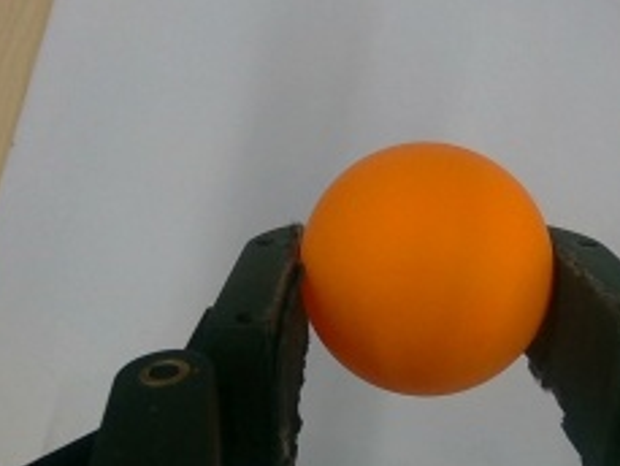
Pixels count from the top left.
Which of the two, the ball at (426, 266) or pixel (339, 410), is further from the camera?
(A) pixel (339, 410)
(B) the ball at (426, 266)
A
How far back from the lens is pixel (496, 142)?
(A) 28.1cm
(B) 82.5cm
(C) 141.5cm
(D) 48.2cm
A
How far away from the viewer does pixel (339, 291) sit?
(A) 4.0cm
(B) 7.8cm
B
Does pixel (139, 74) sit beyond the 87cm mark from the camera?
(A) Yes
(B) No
B
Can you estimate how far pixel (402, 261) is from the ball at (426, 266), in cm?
0.3cm
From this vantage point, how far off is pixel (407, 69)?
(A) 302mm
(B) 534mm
A
